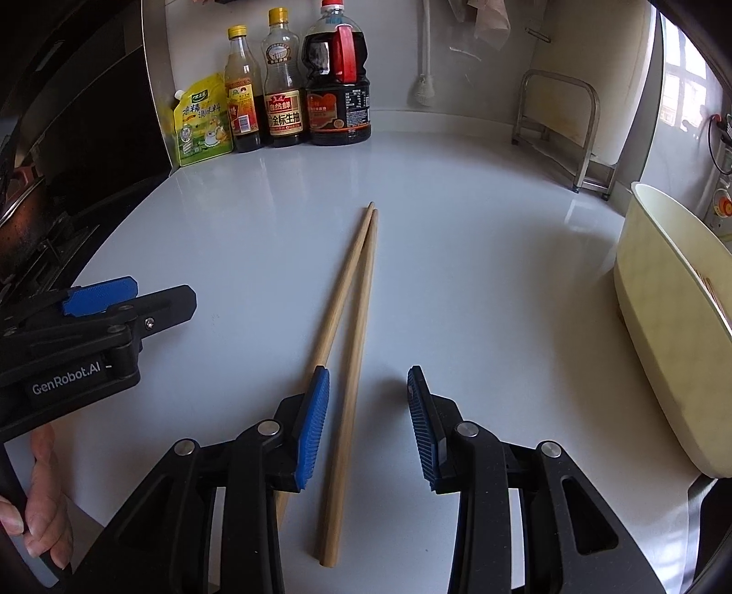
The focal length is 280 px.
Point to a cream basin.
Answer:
[664,329]

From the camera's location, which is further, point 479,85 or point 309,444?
point 479,85

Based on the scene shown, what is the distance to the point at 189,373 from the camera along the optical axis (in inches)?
5.30

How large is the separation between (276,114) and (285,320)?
382 millimetres

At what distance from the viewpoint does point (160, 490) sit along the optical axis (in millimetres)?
47

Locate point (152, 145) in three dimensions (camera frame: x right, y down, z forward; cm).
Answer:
(-40.8, -31.4, 34.2)

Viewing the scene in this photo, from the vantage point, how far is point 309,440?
7.8 cm

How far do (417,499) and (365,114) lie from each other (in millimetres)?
462

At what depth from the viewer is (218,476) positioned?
0.06m

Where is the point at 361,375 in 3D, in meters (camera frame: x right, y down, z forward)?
(-0.003, 0.031, 0.134)

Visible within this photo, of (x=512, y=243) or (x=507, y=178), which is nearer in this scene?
(x=512, y=243)

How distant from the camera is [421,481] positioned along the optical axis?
0.10 metres

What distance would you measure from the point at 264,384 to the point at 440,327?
9.8 centimetres

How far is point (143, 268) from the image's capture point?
7.94 inches

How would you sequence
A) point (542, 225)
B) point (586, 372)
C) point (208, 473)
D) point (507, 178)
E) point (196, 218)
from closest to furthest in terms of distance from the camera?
point (208, 473), point (586, 372), point (542, 225), point (196, 218), point (507, 178)

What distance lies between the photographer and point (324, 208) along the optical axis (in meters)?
0.24

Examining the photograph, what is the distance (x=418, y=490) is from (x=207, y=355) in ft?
0.43

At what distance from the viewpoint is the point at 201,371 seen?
13.5cm
